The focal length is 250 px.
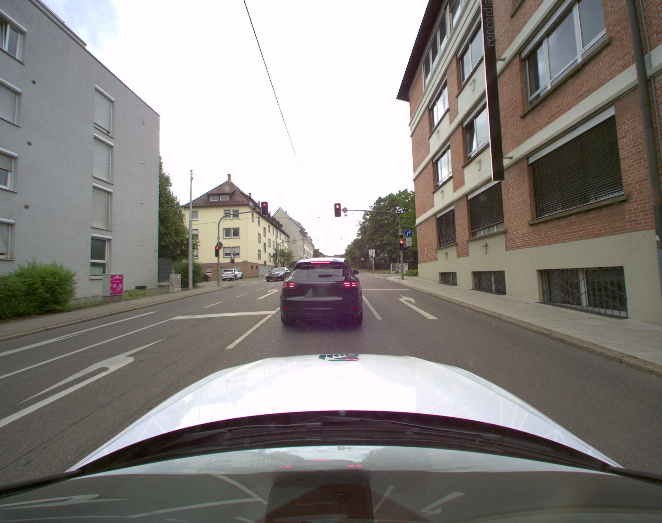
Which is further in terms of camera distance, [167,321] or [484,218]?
[484,218]

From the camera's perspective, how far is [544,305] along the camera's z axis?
715 cm

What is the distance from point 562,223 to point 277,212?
2657 inches

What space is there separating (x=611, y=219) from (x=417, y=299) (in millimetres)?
5785

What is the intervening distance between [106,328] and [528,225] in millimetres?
13225

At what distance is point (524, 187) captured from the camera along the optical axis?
8473 millimetres

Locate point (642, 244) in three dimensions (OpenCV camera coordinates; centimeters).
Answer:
(648, -33, 523)

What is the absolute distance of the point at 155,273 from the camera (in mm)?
17694

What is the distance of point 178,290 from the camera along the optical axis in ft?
51.5

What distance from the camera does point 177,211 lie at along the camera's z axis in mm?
20828

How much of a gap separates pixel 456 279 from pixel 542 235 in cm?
622

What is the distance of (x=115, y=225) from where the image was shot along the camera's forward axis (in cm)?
1459

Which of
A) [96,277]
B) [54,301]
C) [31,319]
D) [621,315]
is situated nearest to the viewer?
[621,315]

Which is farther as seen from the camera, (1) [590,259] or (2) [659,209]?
(1) [590,259]

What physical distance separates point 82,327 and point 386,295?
10654 millimetres

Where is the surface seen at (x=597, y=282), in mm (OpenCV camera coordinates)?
(6599, 569, 6239)

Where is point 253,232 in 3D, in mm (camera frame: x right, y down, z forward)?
(-13358, -4417, 40287)

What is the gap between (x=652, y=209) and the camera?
16.2 feet

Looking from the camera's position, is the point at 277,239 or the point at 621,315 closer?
the point at 621,315

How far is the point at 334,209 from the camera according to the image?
63.4 feet

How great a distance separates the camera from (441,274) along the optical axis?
15742 millimetres

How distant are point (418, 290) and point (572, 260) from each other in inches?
263

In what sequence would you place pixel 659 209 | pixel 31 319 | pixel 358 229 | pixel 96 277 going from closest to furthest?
pixel 659 209
pixel 31 319
pixel 96 277
pixel 358 229
